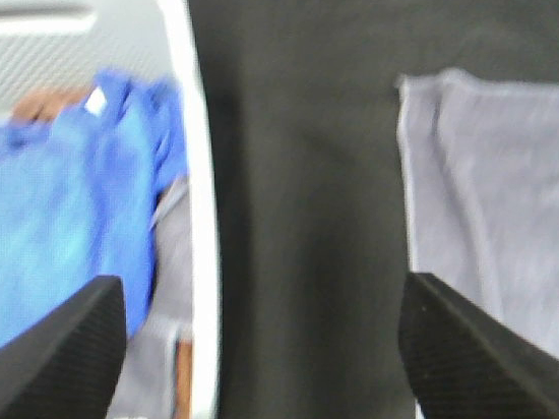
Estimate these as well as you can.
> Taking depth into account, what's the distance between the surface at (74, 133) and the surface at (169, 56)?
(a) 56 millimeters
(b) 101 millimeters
b
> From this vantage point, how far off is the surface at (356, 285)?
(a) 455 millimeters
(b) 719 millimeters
a
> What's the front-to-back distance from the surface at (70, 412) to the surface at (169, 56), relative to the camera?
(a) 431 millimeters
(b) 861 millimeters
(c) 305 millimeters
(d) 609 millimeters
c
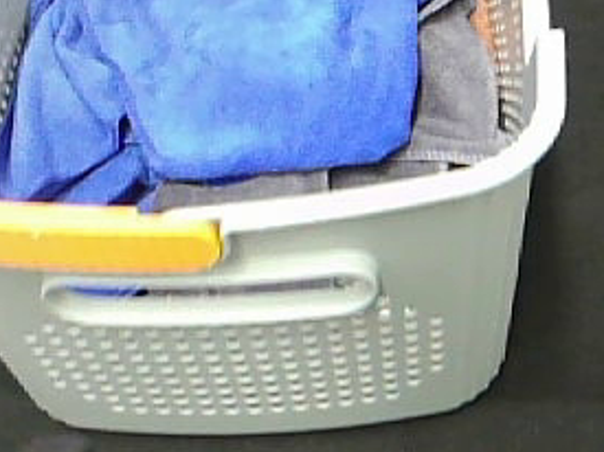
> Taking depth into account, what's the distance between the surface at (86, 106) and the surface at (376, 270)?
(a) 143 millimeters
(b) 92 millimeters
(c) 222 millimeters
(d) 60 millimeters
c
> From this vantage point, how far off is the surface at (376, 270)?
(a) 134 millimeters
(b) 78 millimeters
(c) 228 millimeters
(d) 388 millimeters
d
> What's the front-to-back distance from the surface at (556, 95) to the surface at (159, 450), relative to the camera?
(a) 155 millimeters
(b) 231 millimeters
a
